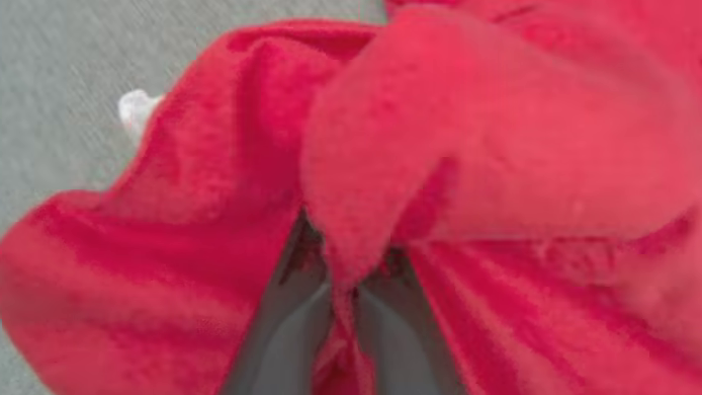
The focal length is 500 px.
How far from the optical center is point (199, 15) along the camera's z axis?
183 millimetres

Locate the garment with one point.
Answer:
(640, 105)

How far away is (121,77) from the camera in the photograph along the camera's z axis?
0.600ft

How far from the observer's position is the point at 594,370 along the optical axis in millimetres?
159

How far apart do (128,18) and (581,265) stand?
0.600 ft

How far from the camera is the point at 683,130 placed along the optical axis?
0.484ft

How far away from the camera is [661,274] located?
0.15 meters

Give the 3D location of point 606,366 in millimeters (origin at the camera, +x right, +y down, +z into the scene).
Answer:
(78, 52, 160)

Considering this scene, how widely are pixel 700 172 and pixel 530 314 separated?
63 mm

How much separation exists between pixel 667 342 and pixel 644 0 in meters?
0.12

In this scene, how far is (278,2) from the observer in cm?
18.2

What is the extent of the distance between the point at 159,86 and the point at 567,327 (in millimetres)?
162

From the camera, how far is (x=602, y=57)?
0.17m

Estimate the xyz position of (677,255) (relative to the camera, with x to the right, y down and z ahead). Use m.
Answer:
(0.094, 0.017, 0.149)

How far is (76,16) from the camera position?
19.0 centimetres
